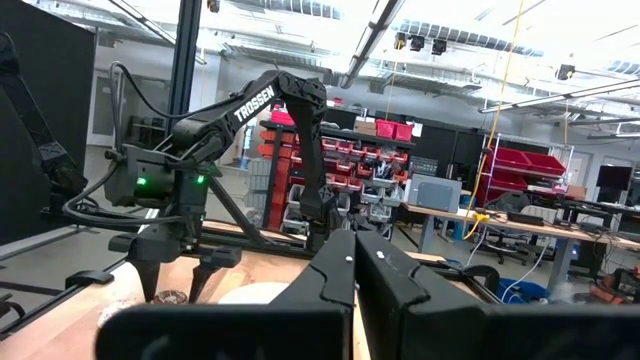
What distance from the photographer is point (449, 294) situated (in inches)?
2.41

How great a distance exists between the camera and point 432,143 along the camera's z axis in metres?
4.218

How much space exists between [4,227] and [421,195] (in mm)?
2839

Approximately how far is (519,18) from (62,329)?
4131mm

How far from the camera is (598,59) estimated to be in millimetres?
3923

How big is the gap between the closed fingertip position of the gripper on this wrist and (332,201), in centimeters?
65.2

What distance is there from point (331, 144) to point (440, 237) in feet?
6.615

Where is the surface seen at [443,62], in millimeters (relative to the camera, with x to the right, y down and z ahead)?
(1702, -1672, 4524)

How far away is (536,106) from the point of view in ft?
15.989

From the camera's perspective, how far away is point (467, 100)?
485.4 cm

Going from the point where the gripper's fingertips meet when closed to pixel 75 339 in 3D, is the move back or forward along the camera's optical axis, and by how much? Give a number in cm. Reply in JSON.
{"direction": "forward", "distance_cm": 27.1}

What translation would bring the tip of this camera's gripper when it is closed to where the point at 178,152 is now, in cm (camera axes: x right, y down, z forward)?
(-21.4, -5.9, 34.7)

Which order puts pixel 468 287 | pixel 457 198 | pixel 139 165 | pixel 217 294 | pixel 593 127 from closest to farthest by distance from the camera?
pixel 139 165 → pixel 217 294 → pixel 468 287 → pixel 457 198 → pixel 593 127

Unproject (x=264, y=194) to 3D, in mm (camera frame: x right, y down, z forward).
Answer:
(-505, 114, 2829)

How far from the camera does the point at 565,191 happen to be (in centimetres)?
344.0

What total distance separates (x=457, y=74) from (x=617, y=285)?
10.815 ft

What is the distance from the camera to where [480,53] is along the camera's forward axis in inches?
167.63

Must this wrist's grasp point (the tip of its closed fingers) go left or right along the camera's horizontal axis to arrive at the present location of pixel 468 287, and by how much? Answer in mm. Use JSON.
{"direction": "right", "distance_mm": 336}

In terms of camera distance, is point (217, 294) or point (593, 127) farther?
point (593, 127)

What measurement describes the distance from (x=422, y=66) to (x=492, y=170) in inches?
78.94

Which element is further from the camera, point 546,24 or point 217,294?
point 546,24

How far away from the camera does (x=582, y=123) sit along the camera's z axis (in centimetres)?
471.1

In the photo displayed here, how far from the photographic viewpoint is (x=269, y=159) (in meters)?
2.828

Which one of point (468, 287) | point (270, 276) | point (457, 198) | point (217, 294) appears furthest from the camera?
point (457, 198)

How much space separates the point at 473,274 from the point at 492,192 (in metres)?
3.055

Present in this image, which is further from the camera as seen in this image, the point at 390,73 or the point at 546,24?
the point at 390,73

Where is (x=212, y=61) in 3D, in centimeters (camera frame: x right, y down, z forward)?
(-164.8, -179.9, 483.0)
